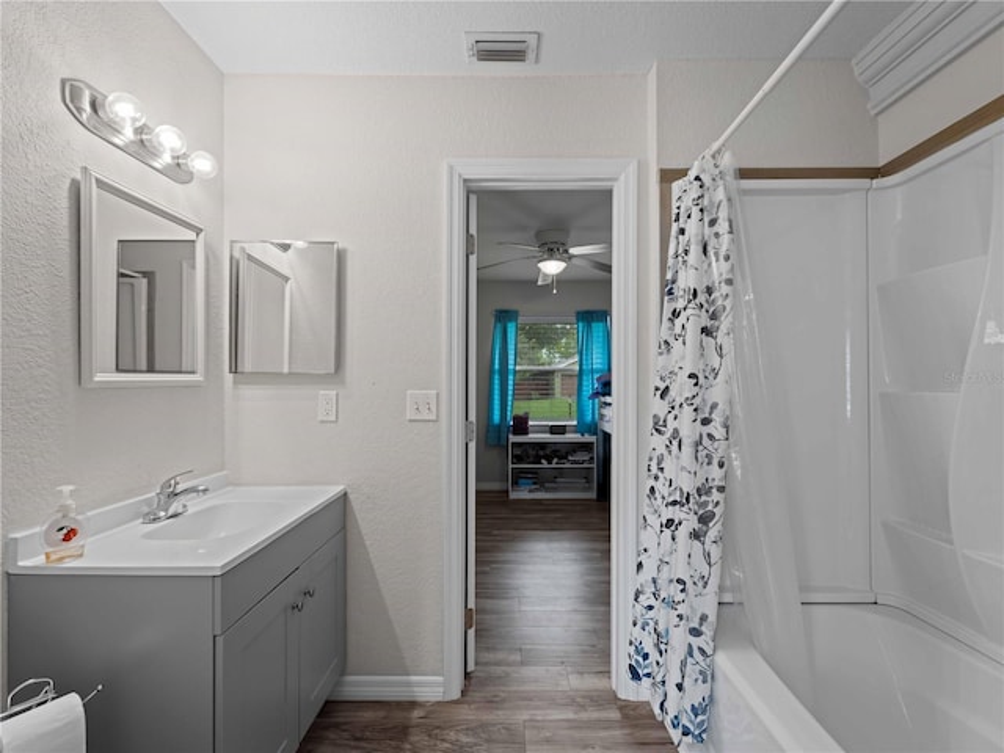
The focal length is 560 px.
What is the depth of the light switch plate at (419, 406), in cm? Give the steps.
Edges: (405, 405), (438, 405)
Actual size ≈ 12.8 cm
Size in the image = 438 − 405 = 33 px
Distance = focal length × actual size ÷ size in the image = 560 × 12.8 ÷ 33 = 217.2 cm
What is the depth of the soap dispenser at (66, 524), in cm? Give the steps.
Edges: (59, 486), (66, 562)
Actual size ≈ 18.2 cm
Size in the image = √((66 − 59)² + (562 − 486)²) = 76 px
Distance = focal length × actual size ÷ size in the image = 560 × 18.2 ÷ 76 = 134.1 cm
